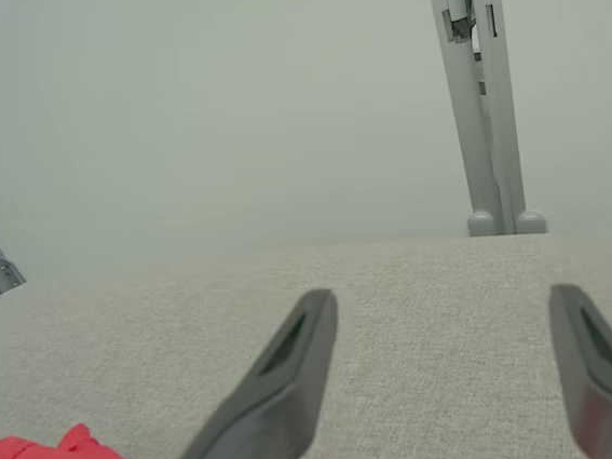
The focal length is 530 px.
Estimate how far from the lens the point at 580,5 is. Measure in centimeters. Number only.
54.3
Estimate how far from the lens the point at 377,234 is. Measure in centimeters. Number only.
81.7
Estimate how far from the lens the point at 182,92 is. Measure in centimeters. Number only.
84.2
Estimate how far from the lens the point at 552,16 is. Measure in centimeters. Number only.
56.1
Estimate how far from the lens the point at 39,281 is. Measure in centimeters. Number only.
65.5
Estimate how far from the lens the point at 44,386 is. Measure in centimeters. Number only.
41.2
